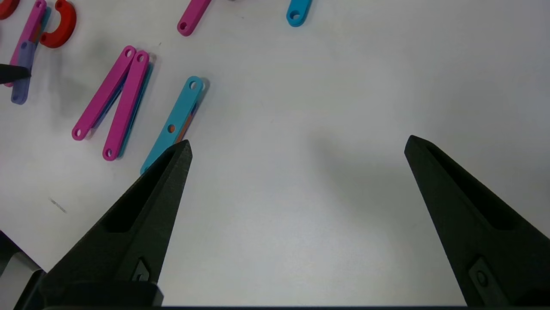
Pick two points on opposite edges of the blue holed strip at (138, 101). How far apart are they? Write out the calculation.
Actual size ≈ 11.5 cm
Endpoints: (119, 157), (152, 63)
Apparent size = sqrt((152 - 119)^2 + (157 - 63)^2) = 100 px
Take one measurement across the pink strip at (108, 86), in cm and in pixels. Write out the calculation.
Actual size ≈ 13.0 cm
Endpoints: (75, 139), (134, 47)
Apparent size = sqrt((134 - 75)^2 + (139 - 47)^2) = 109 px
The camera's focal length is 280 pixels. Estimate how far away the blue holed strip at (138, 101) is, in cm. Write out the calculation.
Distance = focal length * actual size / apparent size = 280 * 11.5 / 100 = 32.2 cm
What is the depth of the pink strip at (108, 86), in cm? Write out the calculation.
Distance = focal length * actual size / apparent size = 280 * 13.0 / 109 = 33.4 cm
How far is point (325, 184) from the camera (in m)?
0.244
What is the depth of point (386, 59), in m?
0.244
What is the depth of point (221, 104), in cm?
28.7
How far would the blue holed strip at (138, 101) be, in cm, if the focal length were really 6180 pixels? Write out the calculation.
Distance = focal length * actual size / apparent size = 6180 * 11.5 / 100 = 710.7 cm
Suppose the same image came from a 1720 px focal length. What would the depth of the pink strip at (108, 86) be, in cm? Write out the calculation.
Distance = focal length * actual size / apparent size = 1720 * 13.0 / 109 = 205.1 cm
